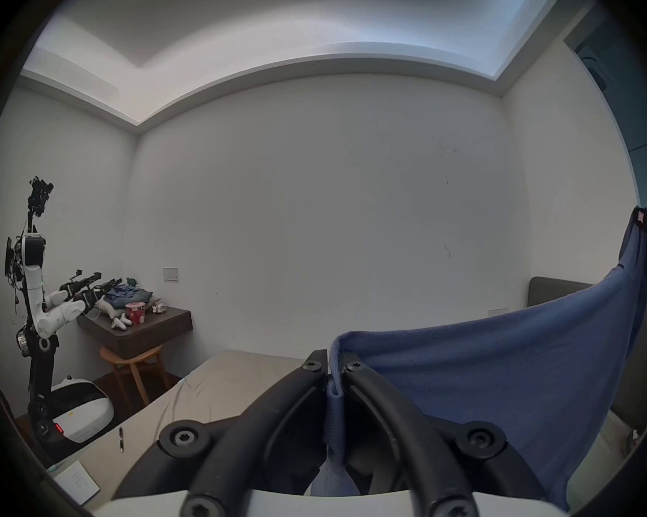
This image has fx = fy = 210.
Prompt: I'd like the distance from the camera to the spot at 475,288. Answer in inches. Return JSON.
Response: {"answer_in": 38.4}

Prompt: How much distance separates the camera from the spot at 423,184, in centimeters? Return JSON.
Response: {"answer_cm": 100.9}

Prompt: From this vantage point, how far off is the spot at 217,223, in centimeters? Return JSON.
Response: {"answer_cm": 118.7}

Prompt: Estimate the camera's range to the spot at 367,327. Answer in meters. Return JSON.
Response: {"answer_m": 1.075}

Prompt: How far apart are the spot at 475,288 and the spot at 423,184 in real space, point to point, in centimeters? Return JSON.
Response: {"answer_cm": 66.1}

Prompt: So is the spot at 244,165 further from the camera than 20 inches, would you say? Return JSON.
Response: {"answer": true}

